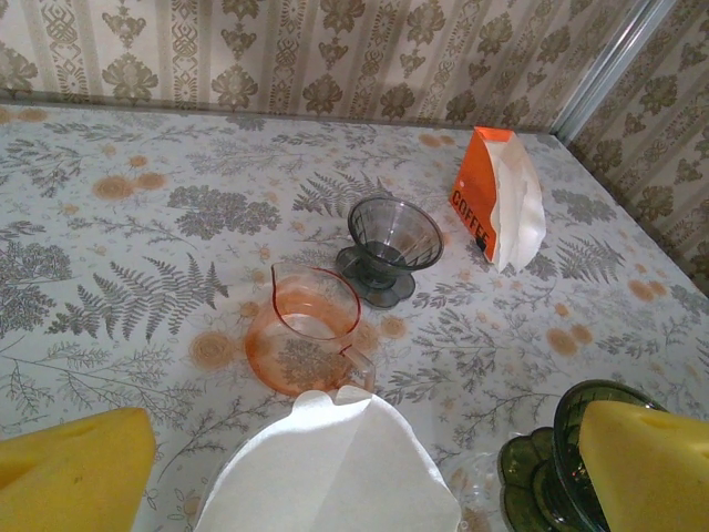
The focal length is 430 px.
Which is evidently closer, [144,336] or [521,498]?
[521,498]

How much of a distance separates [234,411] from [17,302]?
8.49 inches

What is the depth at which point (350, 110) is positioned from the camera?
2.462 feet

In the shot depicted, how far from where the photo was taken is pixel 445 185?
67.8cm

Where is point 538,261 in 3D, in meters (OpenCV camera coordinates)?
(0.261, -0.008, 0.622)

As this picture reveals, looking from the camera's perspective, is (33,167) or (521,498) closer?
(521,498)

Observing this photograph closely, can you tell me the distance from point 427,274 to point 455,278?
0.039 metres

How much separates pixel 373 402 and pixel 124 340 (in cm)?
27.9

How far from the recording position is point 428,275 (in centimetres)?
54.0

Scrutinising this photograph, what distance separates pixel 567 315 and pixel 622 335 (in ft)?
0.263

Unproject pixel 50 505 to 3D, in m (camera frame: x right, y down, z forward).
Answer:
(-0.047, 0.036, 0.065)

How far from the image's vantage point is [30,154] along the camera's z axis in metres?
0.486

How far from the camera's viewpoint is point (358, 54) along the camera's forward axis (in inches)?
26.66

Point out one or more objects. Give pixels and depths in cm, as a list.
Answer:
- coffee filter (331, 470): 21.3 cm

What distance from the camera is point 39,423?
1.058 ft

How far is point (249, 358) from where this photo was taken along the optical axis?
394mm

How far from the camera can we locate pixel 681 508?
66mm

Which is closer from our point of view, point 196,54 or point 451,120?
point 196,54
